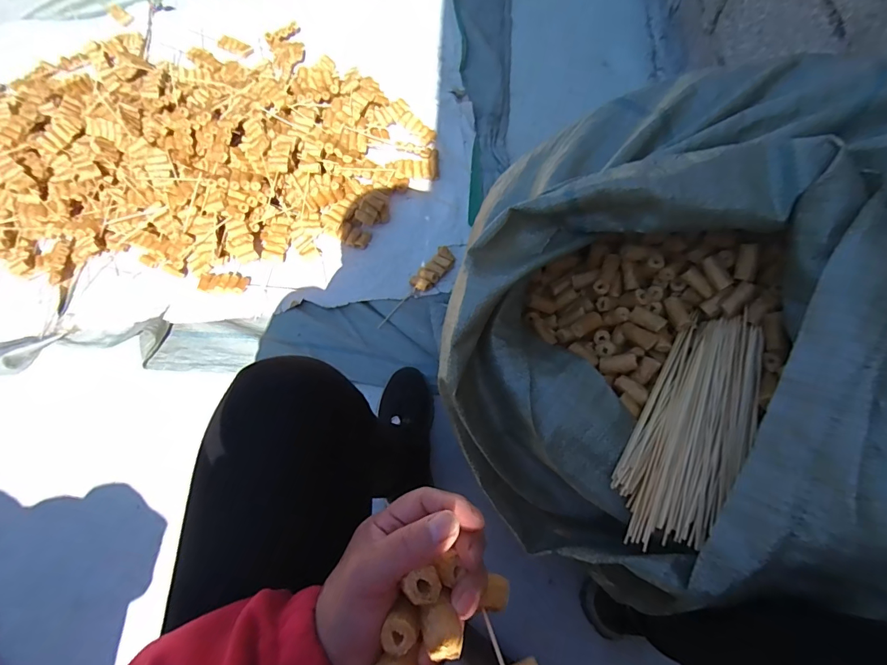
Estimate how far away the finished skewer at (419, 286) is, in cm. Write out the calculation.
Edges: (451, 250), (378, 328)
Physical span ≈ 20.7 cm
Apparent span = √((451 - 378)² + (328 - 250)²) = 107 px
Focal length ≈ 430 px
Depth = focal length × physical span / apparent span = 430 × 20.7 / 107 = 83.2 cm
